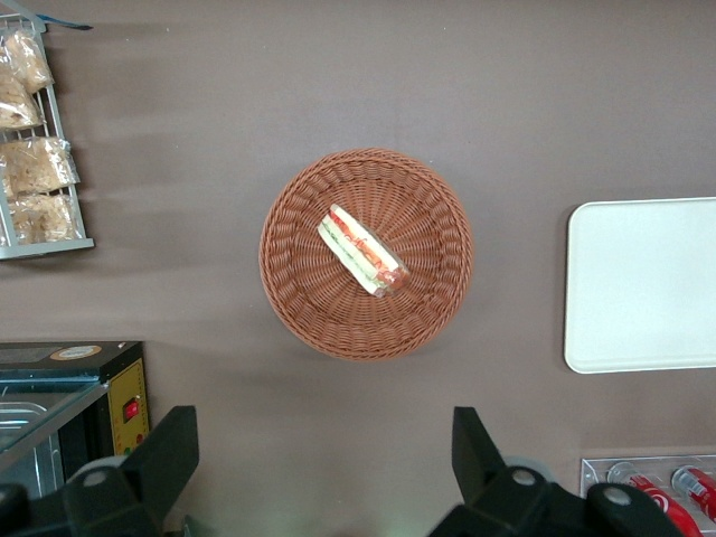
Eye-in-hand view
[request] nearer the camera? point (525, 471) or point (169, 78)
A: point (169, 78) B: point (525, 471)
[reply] B
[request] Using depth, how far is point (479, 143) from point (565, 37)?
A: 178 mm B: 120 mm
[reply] A
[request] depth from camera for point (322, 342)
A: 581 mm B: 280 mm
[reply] A
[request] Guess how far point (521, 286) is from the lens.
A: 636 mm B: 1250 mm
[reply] A
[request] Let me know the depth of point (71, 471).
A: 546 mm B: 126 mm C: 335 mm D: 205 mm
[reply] A
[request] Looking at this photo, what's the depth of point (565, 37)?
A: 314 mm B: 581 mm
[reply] B
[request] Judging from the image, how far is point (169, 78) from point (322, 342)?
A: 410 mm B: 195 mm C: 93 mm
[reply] A
